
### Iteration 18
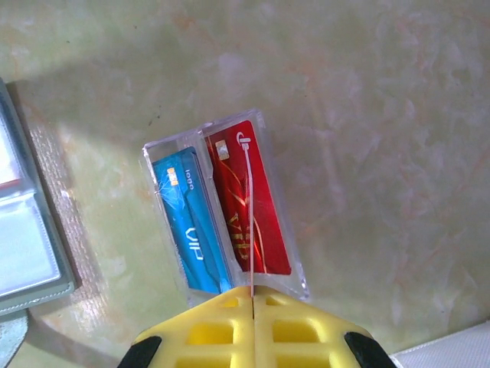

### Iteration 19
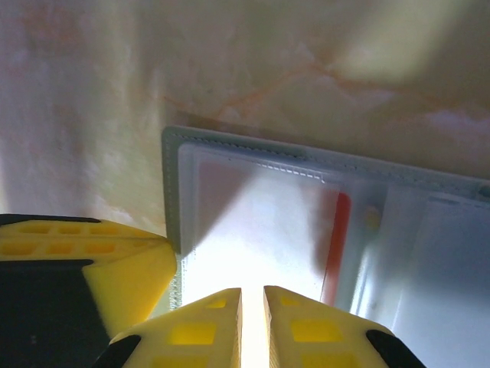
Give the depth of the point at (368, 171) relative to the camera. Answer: 0.080m
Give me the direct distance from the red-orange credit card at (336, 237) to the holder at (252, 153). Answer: 0.037m
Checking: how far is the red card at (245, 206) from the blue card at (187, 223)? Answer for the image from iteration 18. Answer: 0.040m
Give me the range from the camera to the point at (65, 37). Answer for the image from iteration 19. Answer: 0.150m
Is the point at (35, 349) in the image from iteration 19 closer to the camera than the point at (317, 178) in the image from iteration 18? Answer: Yes
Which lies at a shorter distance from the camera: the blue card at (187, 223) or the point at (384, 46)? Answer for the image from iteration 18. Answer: The blue card at (187, 223)
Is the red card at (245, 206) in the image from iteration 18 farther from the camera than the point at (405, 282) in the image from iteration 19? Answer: Yes
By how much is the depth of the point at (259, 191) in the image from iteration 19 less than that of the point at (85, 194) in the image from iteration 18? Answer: 0.114m
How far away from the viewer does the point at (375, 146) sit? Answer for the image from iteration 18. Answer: 0.216m
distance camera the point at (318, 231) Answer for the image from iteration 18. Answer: 0.218m
